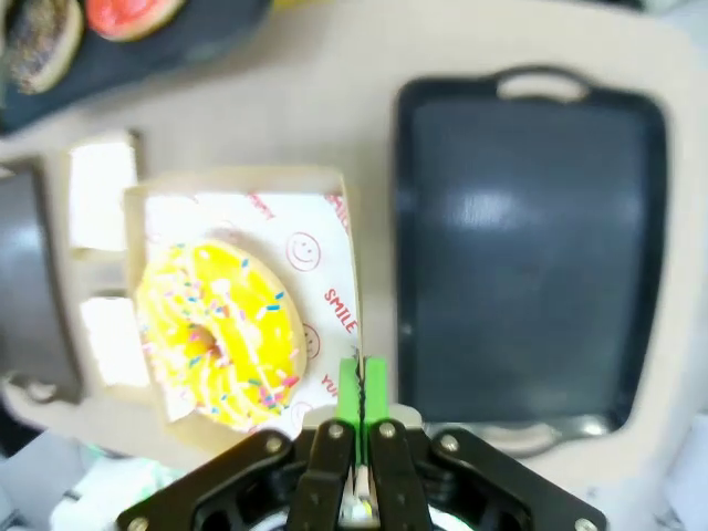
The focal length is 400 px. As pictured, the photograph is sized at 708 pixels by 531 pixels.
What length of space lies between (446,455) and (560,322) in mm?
350

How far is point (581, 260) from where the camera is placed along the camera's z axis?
36.7cm

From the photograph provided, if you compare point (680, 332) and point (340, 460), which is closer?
point (340, 460)

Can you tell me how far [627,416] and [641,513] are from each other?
5.622ft

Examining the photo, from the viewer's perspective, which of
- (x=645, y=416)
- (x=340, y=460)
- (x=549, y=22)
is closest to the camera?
(x=340, y=460)

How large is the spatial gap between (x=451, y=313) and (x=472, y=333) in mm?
32

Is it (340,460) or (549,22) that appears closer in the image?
(340,460)

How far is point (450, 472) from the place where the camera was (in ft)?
0.305

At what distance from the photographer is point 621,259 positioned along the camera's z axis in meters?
0.359

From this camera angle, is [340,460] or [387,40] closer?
[340,460]

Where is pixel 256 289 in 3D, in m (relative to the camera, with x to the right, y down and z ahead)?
(-0.038, 0.006, 0.152)

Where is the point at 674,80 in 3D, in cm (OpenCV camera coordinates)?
(35.2, -21.5, 30.2)

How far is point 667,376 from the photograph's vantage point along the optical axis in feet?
1.268

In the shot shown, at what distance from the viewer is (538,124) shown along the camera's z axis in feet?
1.120

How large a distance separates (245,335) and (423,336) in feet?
0.923

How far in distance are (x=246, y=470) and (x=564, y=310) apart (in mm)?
386

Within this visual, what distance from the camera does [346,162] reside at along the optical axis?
0.383m

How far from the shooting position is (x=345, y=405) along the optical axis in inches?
4.71

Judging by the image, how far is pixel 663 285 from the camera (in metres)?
0.362

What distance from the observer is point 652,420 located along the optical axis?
404mm

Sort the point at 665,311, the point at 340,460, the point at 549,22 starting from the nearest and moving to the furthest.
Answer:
the point at 340,460
the point at 549,22
the point at 665,311

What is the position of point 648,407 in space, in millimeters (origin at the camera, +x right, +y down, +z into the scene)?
(380, 172, 401)

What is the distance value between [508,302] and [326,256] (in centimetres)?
29.0
